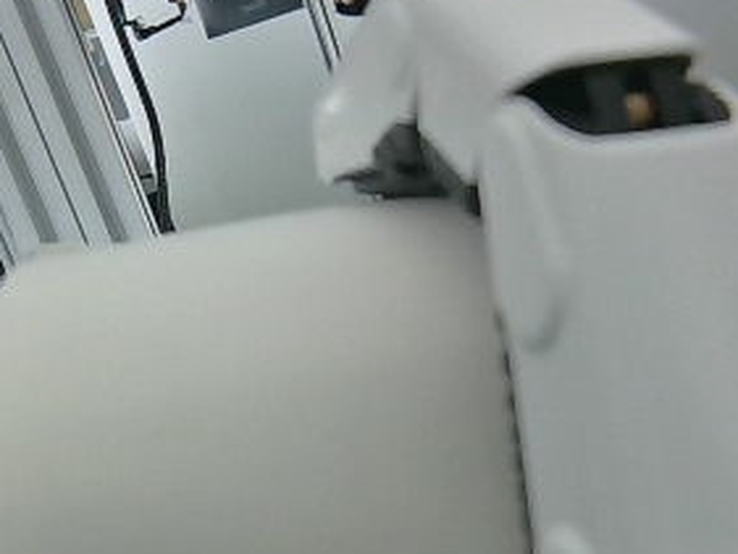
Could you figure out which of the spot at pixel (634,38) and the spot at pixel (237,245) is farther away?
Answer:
The spot at pixel (237,245).
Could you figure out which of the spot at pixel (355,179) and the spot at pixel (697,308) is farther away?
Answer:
The spot at pixel (355,179).
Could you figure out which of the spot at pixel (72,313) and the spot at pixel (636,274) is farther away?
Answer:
The spot at pixel (72,313).
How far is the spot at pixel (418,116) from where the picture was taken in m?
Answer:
0.105 m.
